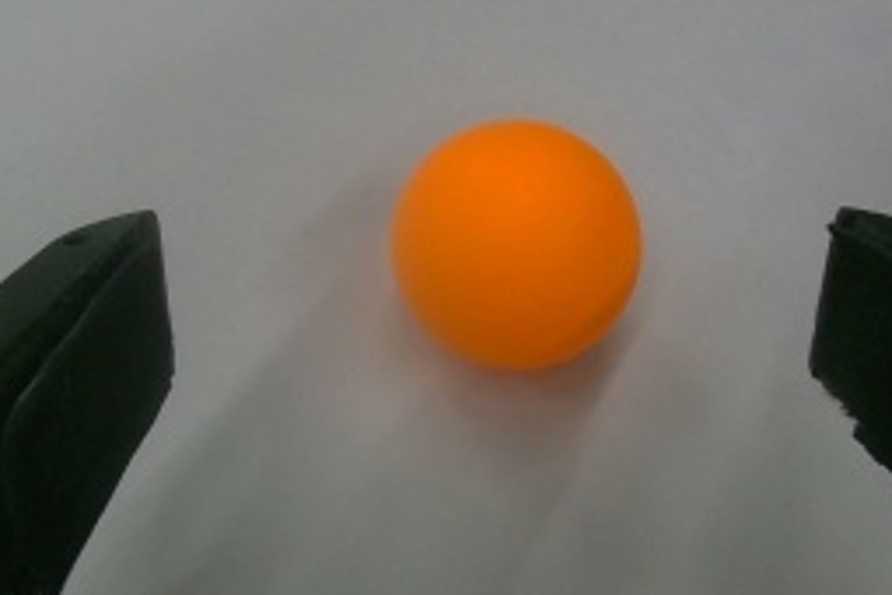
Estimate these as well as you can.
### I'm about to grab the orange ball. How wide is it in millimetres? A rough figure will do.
38

